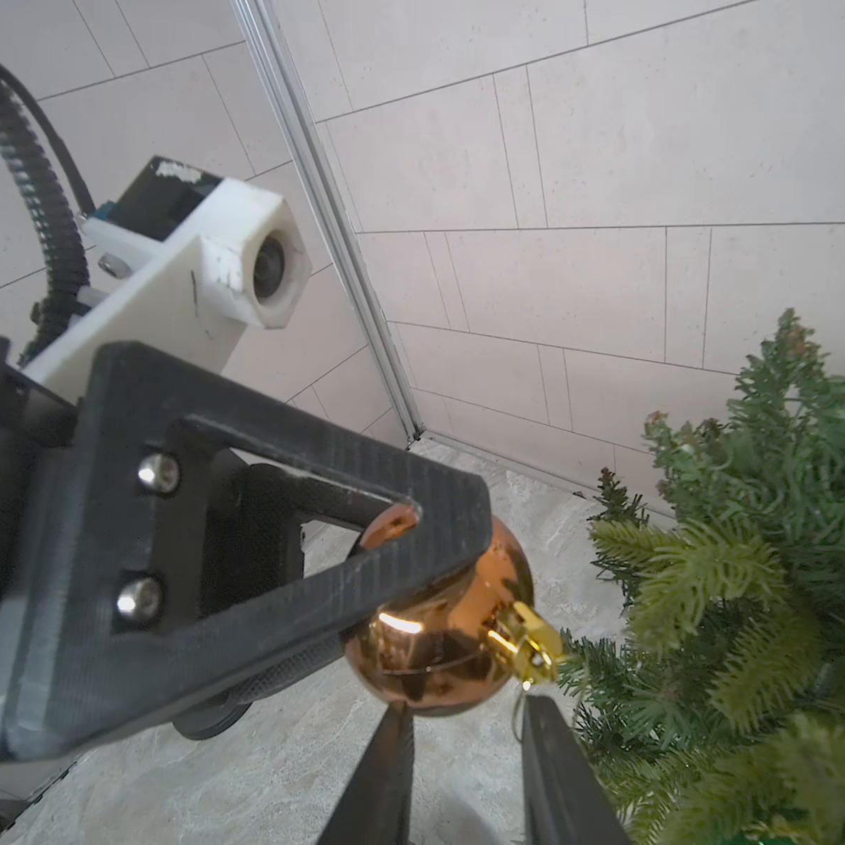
Would moving the gripper 30 mm in its pointing direction leave it still before the copper-orange ornament seen at column 441, row 659? No
Where does the copper-orange ornament seen at column 441, row 659 lie vertically with respect to the gripper's line of approach, according to the wrist camera? Answer in a sentence. To bring the jaws onto the copper-orange ornament seen at column 441, row 659 vertically in the wrist view, the gripper should travel 3 mm up.
Relative to the gripper, how far over to the left or right is the copper-orange ornament seen at column 441, row 659? Answer in a sentence. The horizontal offset in the image from the tool tip to the copper-orange ornament seen at column 441, row 659 is 6 mm to the left.
